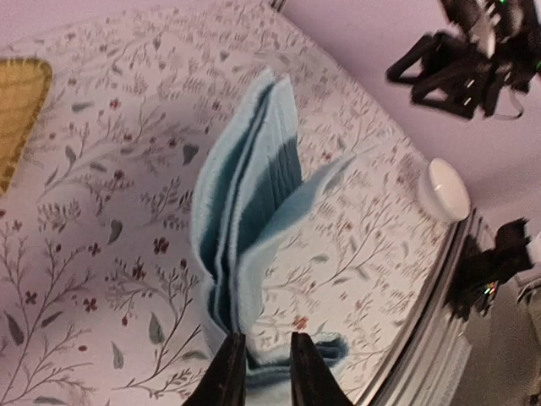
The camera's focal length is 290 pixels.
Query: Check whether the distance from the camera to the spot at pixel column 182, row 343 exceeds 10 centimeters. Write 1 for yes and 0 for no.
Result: 1
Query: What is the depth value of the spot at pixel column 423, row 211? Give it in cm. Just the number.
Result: 48.0
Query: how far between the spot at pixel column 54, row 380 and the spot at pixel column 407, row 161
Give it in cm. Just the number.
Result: 64.0
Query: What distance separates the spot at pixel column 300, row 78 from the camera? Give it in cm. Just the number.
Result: 51.1
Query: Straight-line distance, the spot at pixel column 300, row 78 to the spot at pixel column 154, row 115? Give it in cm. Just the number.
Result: 29.3
